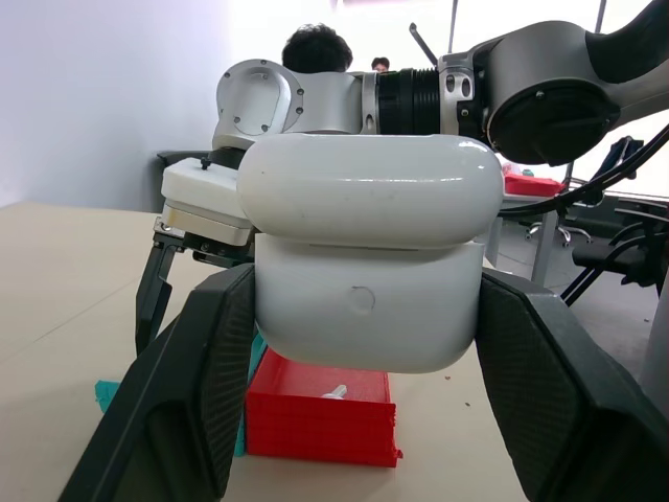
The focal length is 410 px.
- Let me know the depth of the surface at (316, 198). No need to be exact.
- 8 cm
- Tell me if the surface at (346, 334) is beyond 13 cm from the camera.
- no
- Does the surface at (468, 276) lie farther from the camera than the surface at (498, 65)?
- no
- quick q: the surface at (370, 464) under 10 cm from the cam?
- no
